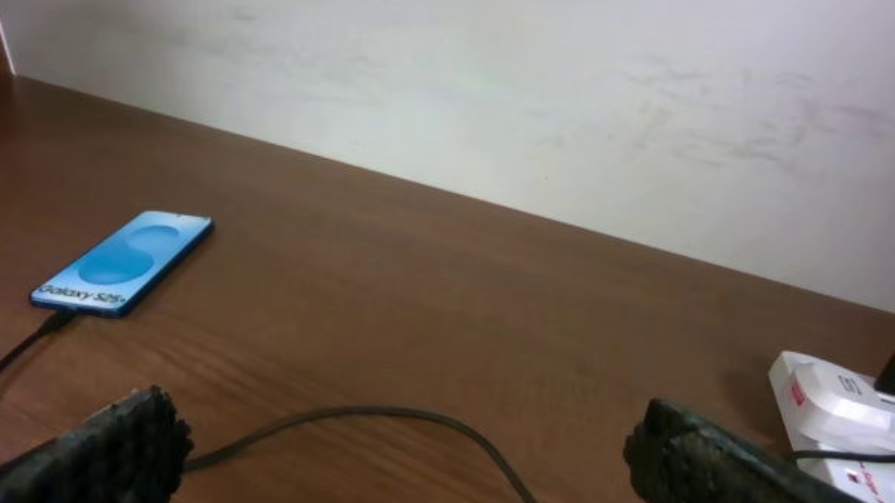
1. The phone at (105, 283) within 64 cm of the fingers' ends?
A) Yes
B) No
A
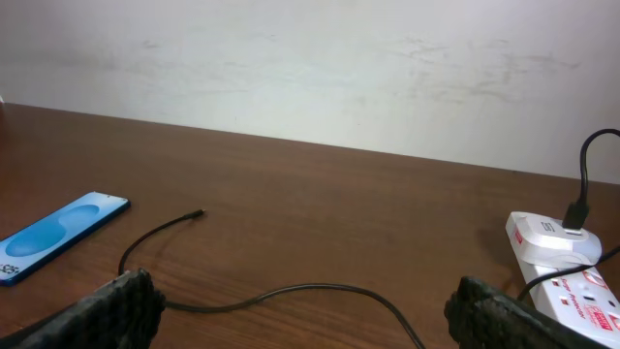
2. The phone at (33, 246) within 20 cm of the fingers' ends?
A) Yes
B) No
B
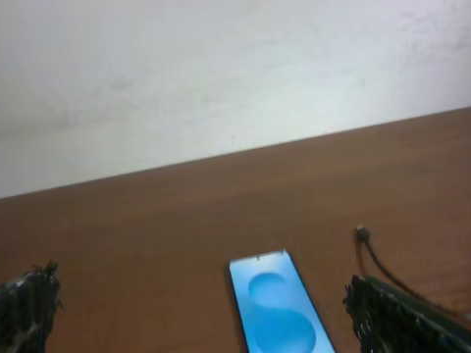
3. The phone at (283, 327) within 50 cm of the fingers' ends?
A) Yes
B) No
A
